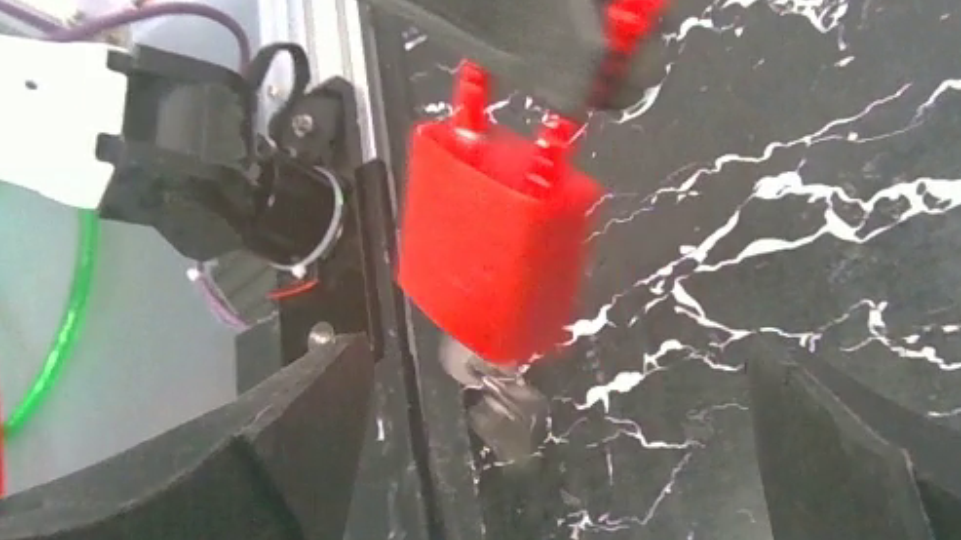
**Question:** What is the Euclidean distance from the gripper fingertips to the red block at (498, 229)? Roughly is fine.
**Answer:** Looks like 0.03 metres.

